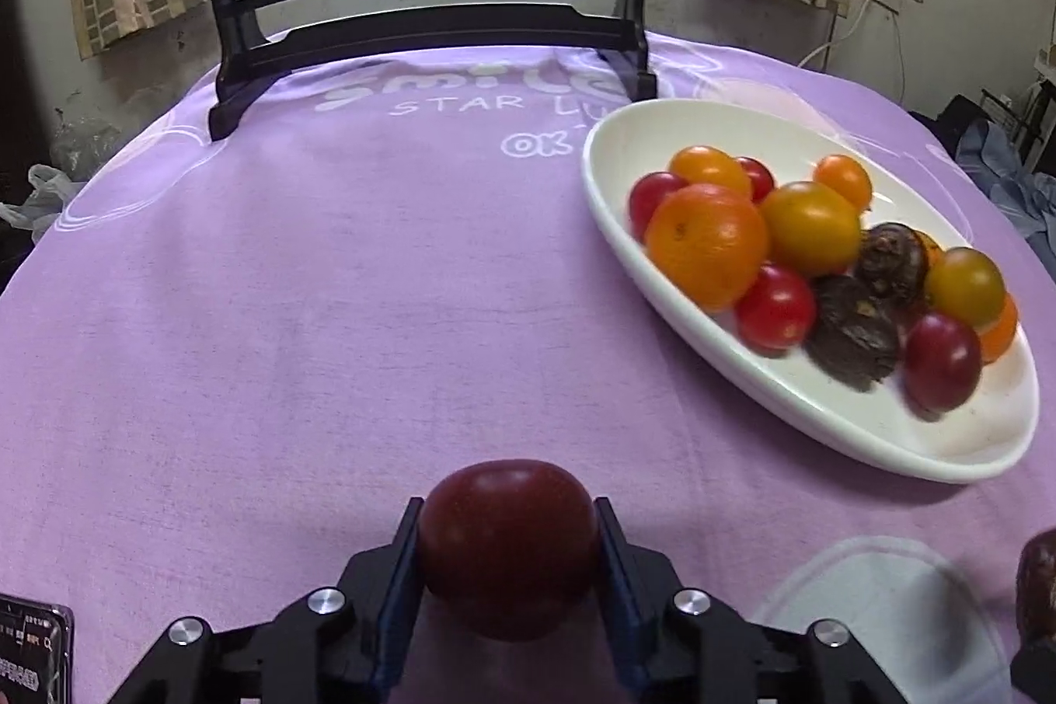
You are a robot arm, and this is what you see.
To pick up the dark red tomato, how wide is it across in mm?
40 mm wide.
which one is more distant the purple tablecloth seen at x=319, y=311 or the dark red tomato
The purple tablecloth, I'd say.
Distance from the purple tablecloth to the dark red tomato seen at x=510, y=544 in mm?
Approximately 125 mm.
